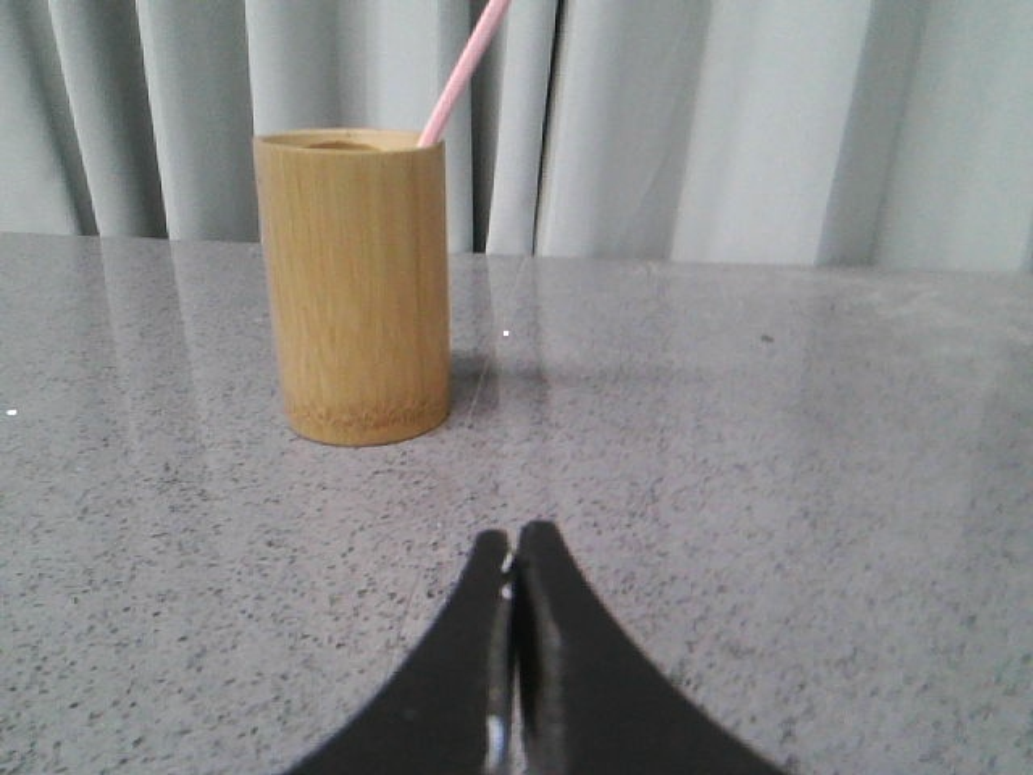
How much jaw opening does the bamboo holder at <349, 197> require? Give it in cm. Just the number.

7.5

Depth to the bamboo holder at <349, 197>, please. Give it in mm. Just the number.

309

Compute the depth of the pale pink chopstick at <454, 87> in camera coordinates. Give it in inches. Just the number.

12.9

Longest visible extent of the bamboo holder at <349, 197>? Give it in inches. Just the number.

5.9

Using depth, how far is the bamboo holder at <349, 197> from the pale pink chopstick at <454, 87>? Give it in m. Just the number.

0.065

